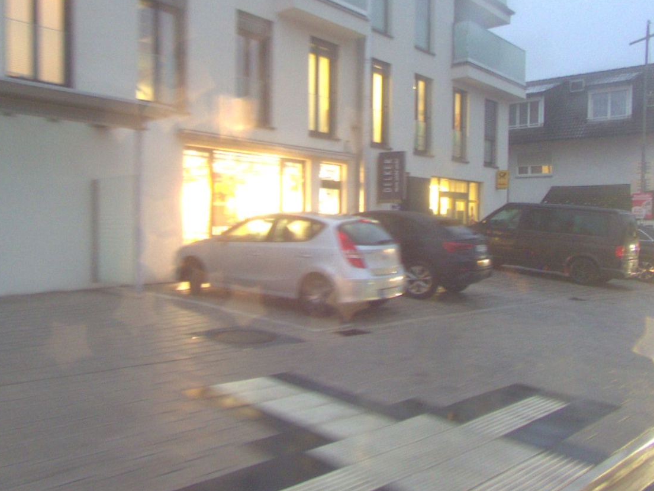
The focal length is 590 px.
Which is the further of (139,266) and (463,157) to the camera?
(463,157)

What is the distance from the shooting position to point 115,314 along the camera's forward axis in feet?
25.4

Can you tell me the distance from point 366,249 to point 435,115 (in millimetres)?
12322

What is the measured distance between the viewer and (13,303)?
831 cm

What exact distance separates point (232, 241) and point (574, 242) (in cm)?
1009

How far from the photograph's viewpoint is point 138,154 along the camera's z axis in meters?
9.27

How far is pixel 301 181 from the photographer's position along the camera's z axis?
49.5 feet

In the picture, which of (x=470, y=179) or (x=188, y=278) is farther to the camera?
(x=470, y=179)

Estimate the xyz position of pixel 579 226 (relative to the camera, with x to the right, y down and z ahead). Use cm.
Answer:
(641, -47, 1580)

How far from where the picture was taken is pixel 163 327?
706 centimetres

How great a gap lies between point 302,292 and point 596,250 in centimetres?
983

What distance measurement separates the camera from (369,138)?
661 inches

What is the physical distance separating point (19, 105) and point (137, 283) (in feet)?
10.4

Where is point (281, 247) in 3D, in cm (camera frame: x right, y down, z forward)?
(-70, 3, 886)

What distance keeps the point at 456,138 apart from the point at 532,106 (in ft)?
49.8

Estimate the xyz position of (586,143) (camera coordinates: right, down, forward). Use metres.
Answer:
(13.63, -5.18, 32.55)

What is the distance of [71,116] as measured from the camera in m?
8.26

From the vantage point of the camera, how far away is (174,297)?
30.8ft

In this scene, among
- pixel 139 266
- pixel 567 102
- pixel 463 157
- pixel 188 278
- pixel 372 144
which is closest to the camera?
pixel 188 278

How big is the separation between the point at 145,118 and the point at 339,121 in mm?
7274

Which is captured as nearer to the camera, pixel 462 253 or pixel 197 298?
pixel 197 298

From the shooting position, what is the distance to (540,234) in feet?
53.8

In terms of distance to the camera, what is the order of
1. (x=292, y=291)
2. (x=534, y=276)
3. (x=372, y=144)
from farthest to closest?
(x=372, y=144)
(x=534, y=276)
(x=292, y=291)
